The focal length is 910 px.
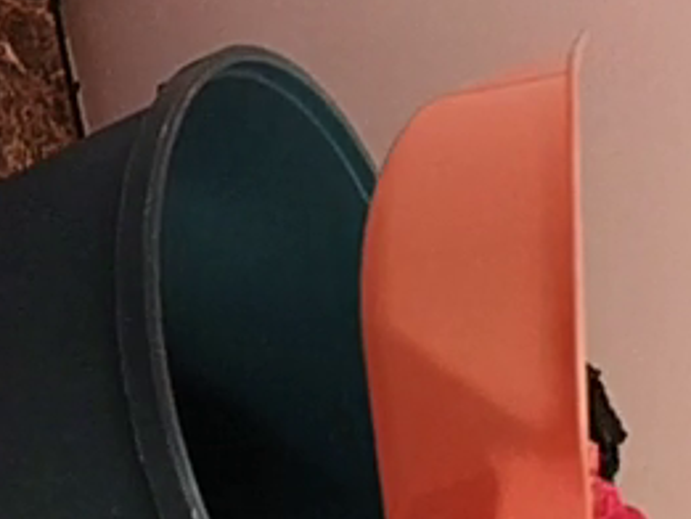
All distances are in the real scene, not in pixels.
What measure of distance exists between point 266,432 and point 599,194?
31.5 cm

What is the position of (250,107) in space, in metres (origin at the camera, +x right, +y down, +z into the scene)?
(-0.038, -0.058, 0.348)

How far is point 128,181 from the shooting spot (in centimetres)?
23.1

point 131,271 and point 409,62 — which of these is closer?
point 131,271

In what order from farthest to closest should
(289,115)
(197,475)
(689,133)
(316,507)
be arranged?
(689,133) → (197,475) → (316,507) → (289,115)

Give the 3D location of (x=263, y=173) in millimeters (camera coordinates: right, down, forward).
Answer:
(-36, -37, 395)

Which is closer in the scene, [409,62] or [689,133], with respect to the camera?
[689,133]

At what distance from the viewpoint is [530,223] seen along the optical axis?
0.395 ft

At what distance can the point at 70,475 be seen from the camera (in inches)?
8.79

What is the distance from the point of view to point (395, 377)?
0.133 m

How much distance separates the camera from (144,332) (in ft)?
0.690

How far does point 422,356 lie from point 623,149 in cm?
52.7

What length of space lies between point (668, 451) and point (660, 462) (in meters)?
0.010

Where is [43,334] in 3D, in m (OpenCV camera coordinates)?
(-0.080, 0.020, 0.232)

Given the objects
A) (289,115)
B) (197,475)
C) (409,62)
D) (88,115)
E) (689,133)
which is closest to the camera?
(289,115)

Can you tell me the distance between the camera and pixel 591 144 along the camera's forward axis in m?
0.623

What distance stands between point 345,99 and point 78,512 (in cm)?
49.9

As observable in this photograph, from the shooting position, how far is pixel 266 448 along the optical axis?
438 millimetres

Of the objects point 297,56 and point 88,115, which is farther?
point 88,115

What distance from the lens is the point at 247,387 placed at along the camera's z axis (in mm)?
447

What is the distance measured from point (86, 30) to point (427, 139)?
687 mm

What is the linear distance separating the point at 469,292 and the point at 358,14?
58.0 centimetres

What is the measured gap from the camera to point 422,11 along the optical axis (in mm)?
656
